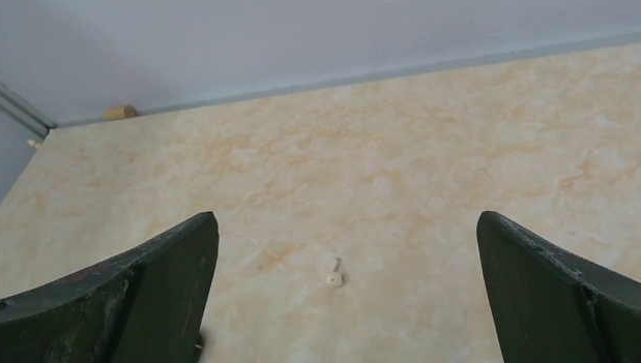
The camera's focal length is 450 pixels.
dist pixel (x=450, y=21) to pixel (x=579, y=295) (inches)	20
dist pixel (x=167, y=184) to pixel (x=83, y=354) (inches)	23
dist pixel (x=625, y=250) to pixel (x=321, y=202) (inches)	12
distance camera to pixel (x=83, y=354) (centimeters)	8
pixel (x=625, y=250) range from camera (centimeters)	35
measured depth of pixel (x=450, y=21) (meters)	0.53
